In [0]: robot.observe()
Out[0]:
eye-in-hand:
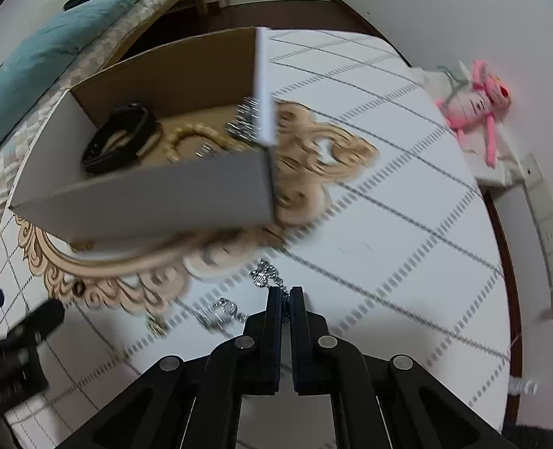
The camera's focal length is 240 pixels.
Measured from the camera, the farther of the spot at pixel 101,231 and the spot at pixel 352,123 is the spot at pixel 352,123.
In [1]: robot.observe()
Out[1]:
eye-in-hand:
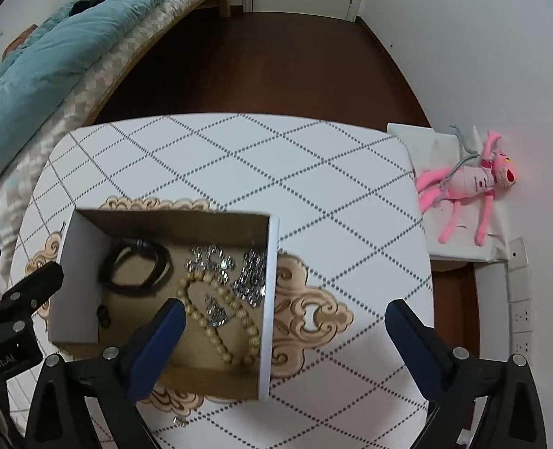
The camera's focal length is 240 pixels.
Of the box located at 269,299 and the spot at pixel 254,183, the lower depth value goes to the box located at 269,299.
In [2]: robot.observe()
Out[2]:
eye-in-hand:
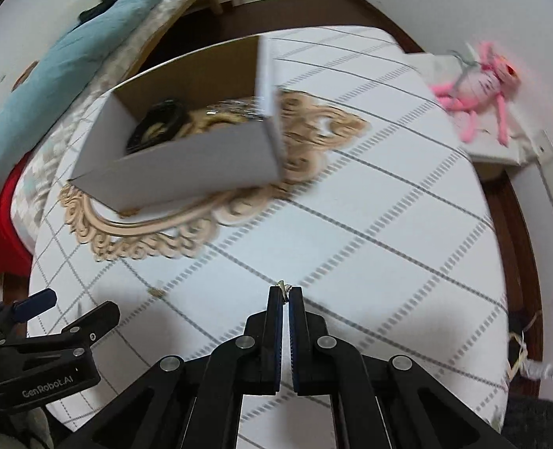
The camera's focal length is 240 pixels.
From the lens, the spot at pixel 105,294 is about 18.1cm away.
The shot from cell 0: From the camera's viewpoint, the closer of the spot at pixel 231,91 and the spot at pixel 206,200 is the spot at pixel 206,200.
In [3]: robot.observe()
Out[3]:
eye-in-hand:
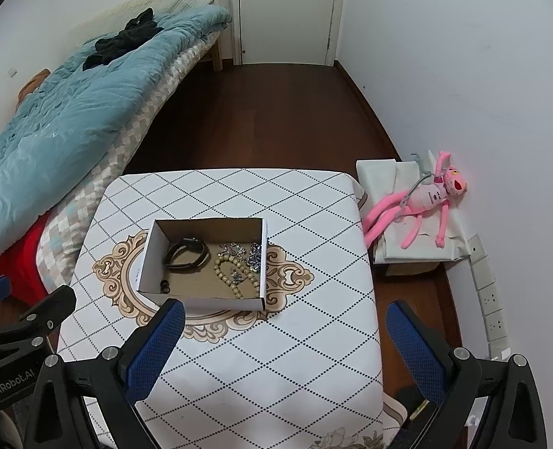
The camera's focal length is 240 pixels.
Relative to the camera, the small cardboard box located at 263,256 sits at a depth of 31.6cm.
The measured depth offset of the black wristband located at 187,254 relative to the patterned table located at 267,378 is 10.1cm.
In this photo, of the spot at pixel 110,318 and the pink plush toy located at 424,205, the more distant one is the pink plush toy located at 424,205.
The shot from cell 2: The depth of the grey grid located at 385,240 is 15.6cm.
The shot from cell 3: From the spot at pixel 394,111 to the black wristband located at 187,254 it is 120.0cm.
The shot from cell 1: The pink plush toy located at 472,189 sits 49.6cm from the camera.
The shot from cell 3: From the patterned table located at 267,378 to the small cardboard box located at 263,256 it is 17.4cm.
